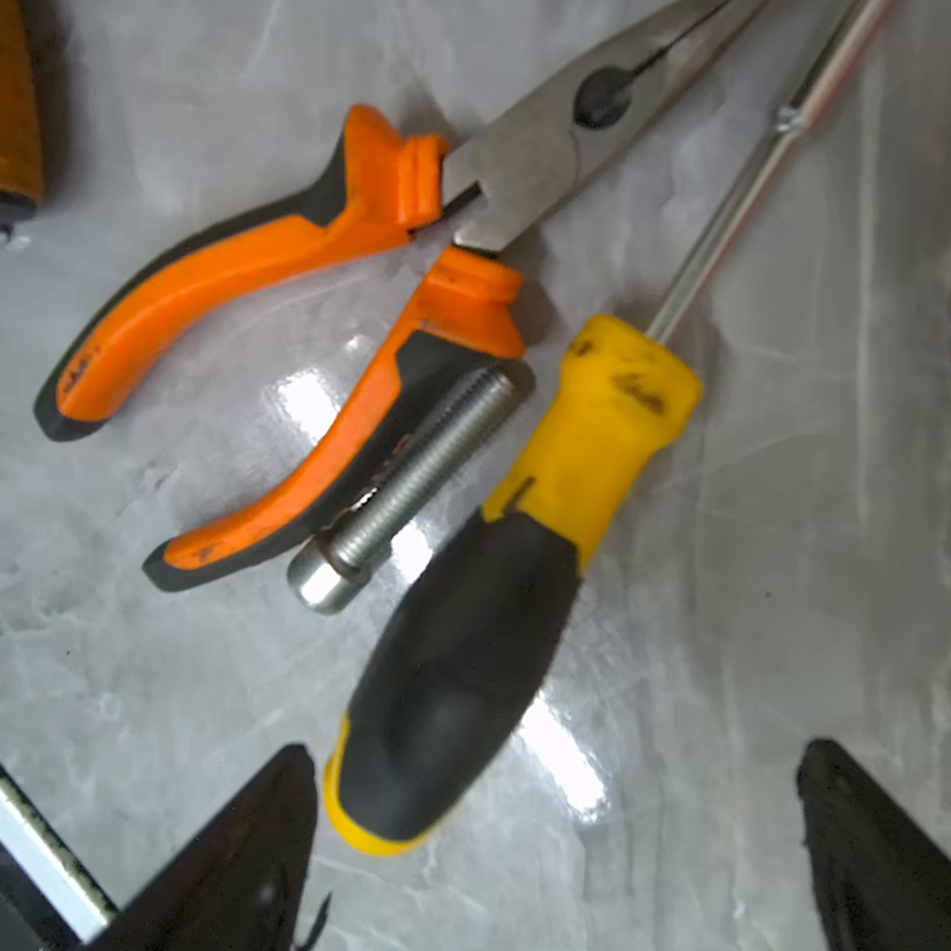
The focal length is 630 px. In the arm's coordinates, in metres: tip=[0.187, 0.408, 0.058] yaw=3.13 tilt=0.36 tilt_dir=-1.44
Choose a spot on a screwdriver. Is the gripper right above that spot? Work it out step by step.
Screwdriver: at (633, 400)
Where the gripper would land: (557, 636)
Error right in the image ≈ 0.013 m
Error up in the image ≈ 0.052 m
Image right, in the arm's axes = (cos(yaw), sin(yaw)) = (cos(3.13), sin(3.13)) = (-1.000, 0.012)
Image up, in the arm's axes = (-sin(yaw), cos(yaw)) = (-0.012, -1.000)
Move = error right · image right + error up · image up = 0.013 · (-1.000, 0.012) + 0.052 · (-0.012, -1.000) = (-0.014, -0.052) m
Target = tip + move = (0.187, 0.408) + (-0.014, -0.052) = (0.173, 0.356) m
Length of the move = √((-0.014)² + (-0.052)²) = 0.054 m
Lined up (within 0.02 m)? 0.054 ≥ 0.02, so no
